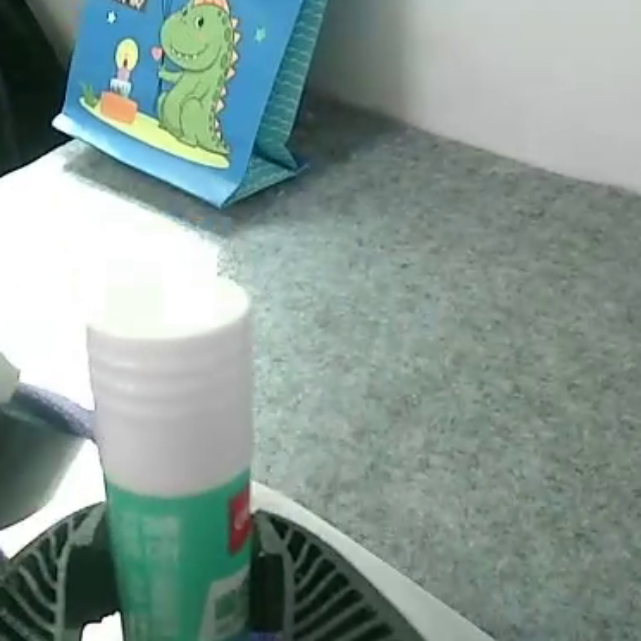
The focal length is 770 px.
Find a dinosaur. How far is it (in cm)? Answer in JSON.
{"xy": [200, 69], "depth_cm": 48.5}
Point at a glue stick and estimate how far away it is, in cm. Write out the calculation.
Position in the image: (180, 603)
Endpoints: (111, 539), (250, 539)
Apparent size = 250 - 111 = 139 px
Real size ~ 2.1 cm
Distance = focal length * real size / apparent size = 770 * 2.1 / 139 = 11.6 cm
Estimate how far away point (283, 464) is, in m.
0.37
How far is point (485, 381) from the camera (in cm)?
38.3
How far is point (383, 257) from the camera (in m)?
0.46
